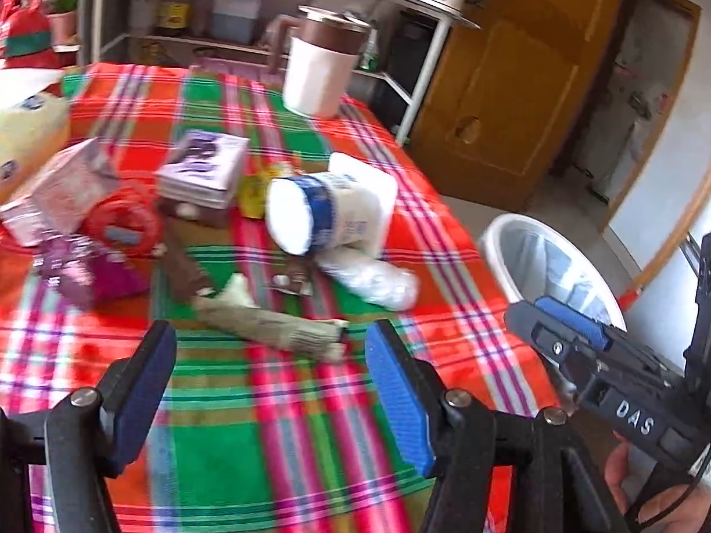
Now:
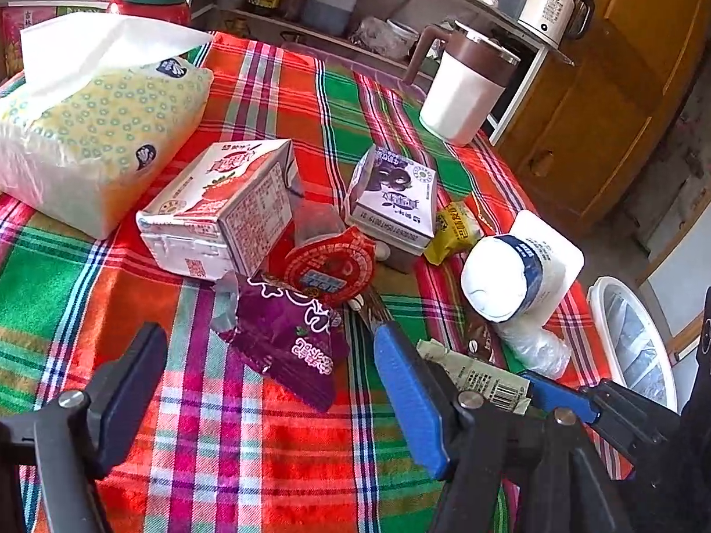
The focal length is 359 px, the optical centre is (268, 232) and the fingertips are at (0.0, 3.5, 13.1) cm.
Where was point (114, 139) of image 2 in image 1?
out of view
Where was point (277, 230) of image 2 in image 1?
[88, 202]
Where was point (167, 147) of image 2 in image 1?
[28, 161]
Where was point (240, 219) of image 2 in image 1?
[49, 194]
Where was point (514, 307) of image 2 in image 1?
[307, 237]
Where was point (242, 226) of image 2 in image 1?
[51, 199]
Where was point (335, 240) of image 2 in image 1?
[112, 199]
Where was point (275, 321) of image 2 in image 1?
[55, 255]
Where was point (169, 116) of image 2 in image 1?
[28, 139]
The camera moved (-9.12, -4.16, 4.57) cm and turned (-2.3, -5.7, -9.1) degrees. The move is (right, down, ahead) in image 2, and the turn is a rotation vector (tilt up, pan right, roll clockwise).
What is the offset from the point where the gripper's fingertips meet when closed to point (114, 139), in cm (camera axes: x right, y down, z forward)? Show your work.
Match in image 1: out of view, so can't triangulate
Depth by eye: about 16.3 cm
Right of the camera: about -7.7 cm
Down from the camera: about -4.7 cm
From the fingertips = (right, down, depth) - fingertips = (-7.7, -4.7, 16.3) - (0.0, 3.5, 13.1) = (-7.7, -8.2, 3.2) cm
Between the fingers? no
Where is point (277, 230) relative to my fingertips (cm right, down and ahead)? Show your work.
Match in image 1: (88, 202)
Lens distortion: too large to triangulate
Depth by eye: about 16.4 cm
Right of the camera = (x - centre x) * depth / focal length = (277 - 268) * 16.4 / 359 = 0.4 cm
Down from the camera = (y - centre y) * depth / focal length = (230 - 232) * 16.4 / 359 = -0.1 cm
From the fingertips = (right, down, depth) - fingertips = (0.4, -0.1, 16.4) - (0.0, 3.5, 13.1) = (0.4, -3.6, 3.3) cm
Between the fingers? no
